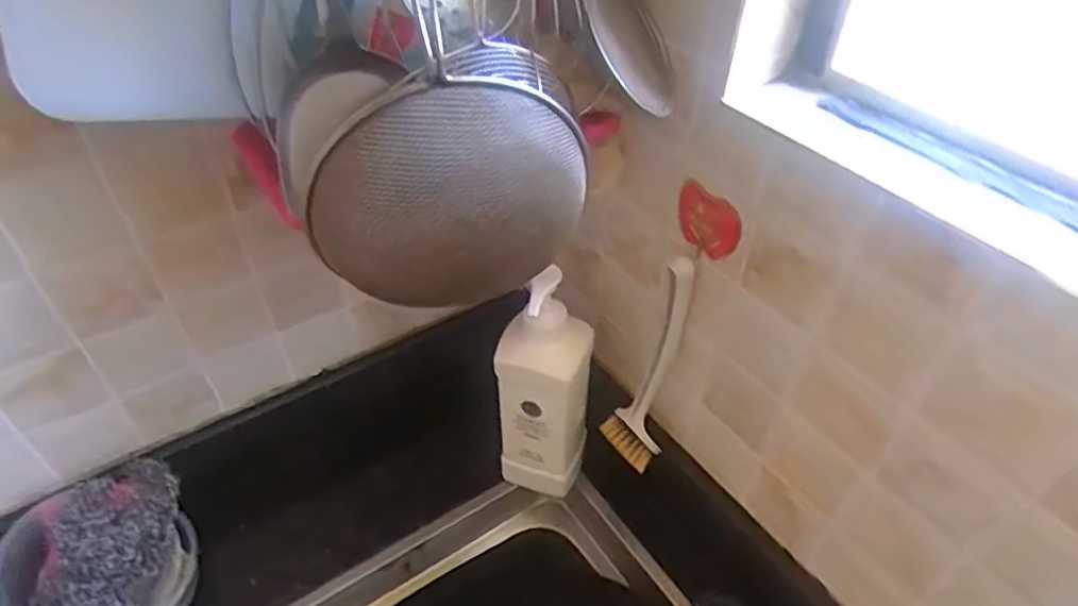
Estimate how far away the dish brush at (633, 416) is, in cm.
59.5
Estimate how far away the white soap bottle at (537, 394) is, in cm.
65.7
